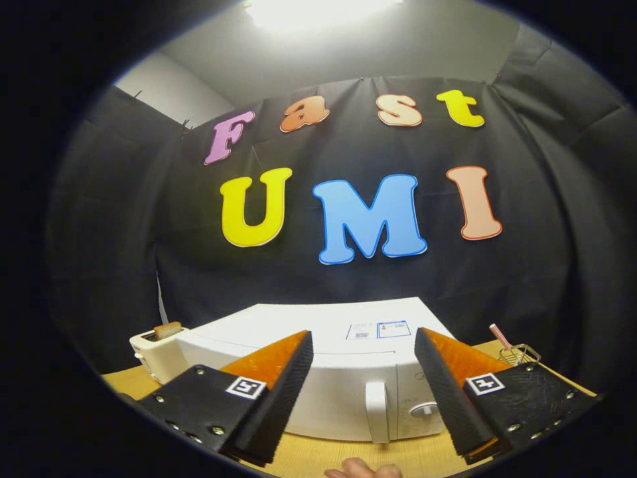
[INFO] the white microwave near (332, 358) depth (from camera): 20cm
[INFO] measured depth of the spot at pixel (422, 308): 33cm
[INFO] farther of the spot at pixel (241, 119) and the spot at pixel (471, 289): The spot at pixel (241, 119)
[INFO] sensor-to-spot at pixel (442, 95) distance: 64cm
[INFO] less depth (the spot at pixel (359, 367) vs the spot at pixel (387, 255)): The spot at pixel (359, 367)
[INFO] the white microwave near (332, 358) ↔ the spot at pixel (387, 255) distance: 47cm
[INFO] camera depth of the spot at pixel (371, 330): 27cm
